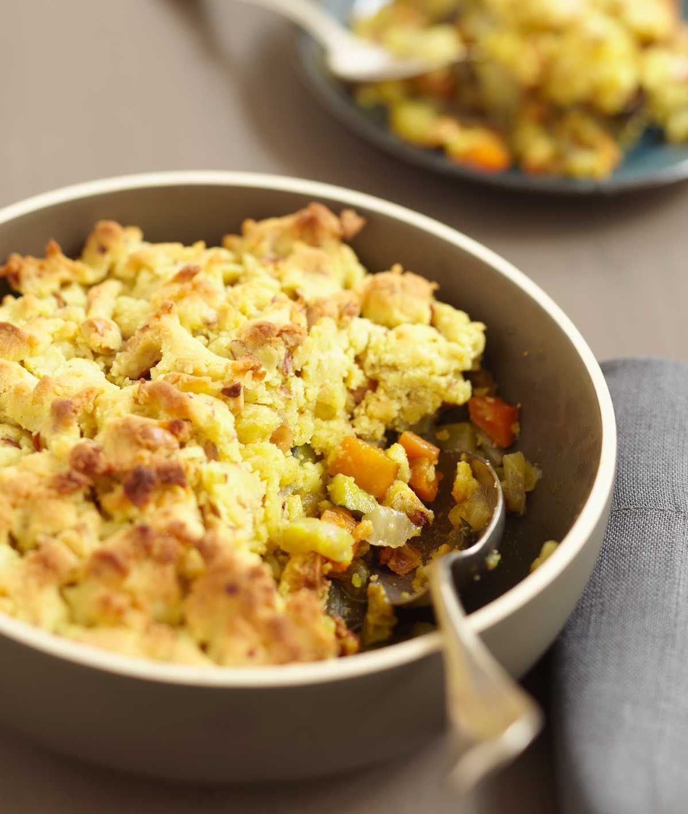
**the chopped onion at 389,528 broader than 0.031 metres
A. No
B. Yes**
A

**Quick check: how far is the diced zucchini at 317,539 from the chopped onion at 389,528?
A. 0.04 metres
B. 0.08 metres
C. 0.02 metres**
A

**the depth at the chopped onion at 389,528?
A. 0.48 metres
B. 1.25 metres
C. 0.78 metres**
A

